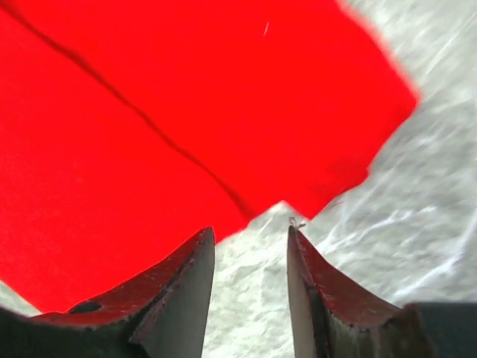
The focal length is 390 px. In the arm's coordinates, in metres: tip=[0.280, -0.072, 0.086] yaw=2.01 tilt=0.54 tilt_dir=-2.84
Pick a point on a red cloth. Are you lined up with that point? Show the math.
Red cloth: at (135, 103)
Going straight down, the gripper lands at: (244, 179)
Gap right in the picture: about -0.055 m
Gap up in the picture: about 0.043 m
Picture right, in the arm's axes = (cos(yaw), sin(yaw)) = (cos(2.01), sin(2.01)) = (-0.425, 0.905)
Picture up, in the arm's axes = (-sin(yaw), cos(yaw)) = (-0.905, -0.425)
Move = gap right * picture right + gap up * picture up = -0.055 * (-0.425, 0.905) + 0.043 * (-0.905, -0.425) = (-0.016, -0.068) m
Goal = tip + move = (0.280, -0.072) + (-0.016, -0.068) = (0.264, -0.140) m
Length of the move = sqrt((-0.016)^2 + (-0.068)^2) = 0.070 m
Lined up (within 0.02 m)? 0.070 >= 0.02, so no
